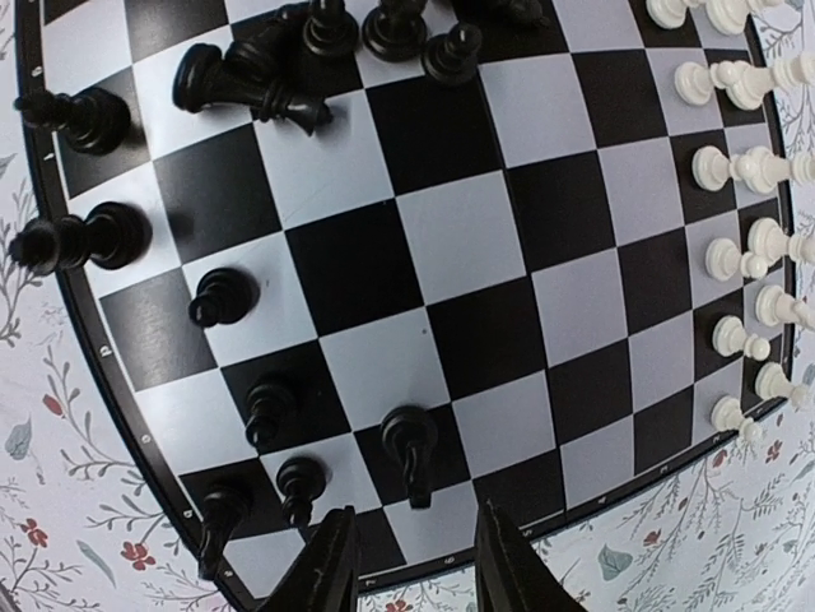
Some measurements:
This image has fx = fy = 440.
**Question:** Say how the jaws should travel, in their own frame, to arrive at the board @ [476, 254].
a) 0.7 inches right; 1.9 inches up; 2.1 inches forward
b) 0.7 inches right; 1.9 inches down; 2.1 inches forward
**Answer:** a

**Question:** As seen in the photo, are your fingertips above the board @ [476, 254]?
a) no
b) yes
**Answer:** a

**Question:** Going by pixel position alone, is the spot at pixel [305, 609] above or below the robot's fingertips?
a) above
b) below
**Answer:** b

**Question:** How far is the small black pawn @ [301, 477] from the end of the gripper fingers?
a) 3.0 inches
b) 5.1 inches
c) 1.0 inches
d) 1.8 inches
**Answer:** d

